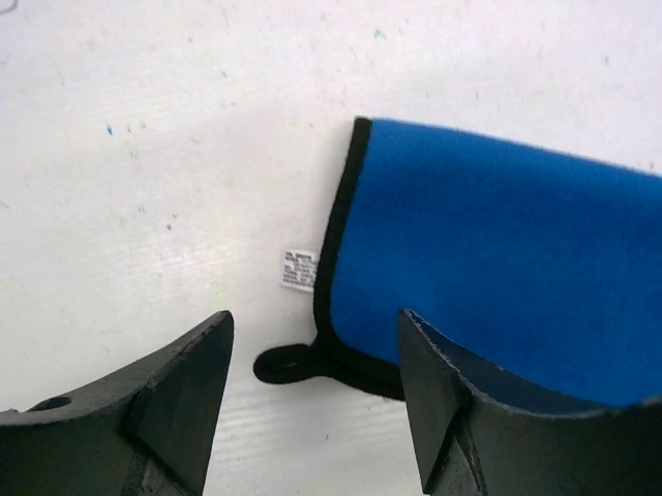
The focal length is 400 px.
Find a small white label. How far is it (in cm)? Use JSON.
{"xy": [300, 264], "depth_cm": 21.5}
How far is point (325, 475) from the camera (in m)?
0.208
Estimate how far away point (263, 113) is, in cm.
22.1
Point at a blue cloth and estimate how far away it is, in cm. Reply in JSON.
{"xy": [524, 248], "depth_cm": 20.0}
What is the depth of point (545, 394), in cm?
7.5
